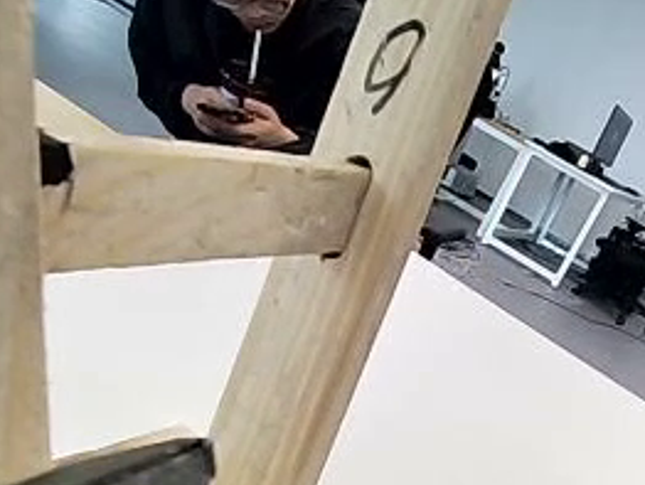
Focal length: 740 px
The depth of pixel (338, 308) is 9.4in.
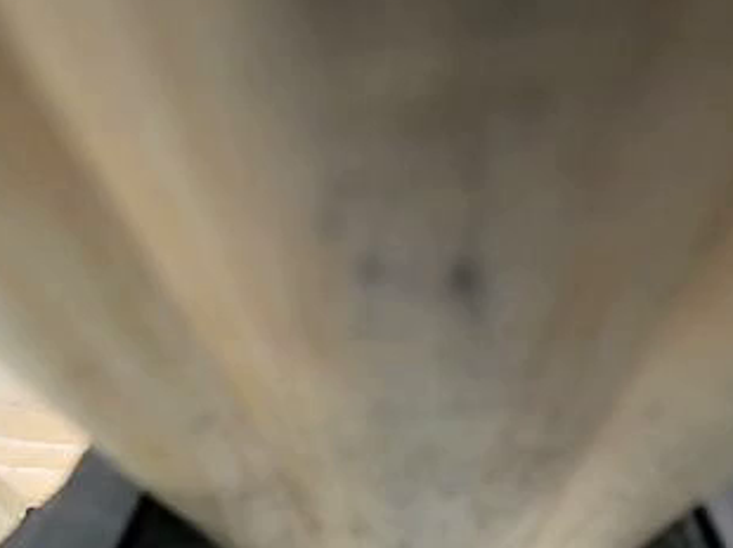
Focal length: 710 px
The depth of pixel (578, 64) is 1.5in.
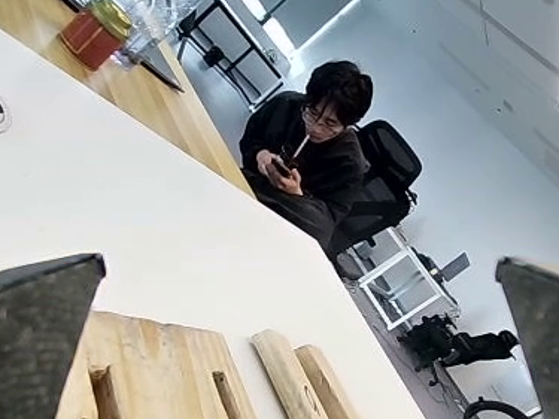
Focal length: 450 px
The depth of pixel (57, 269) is 3.0in.
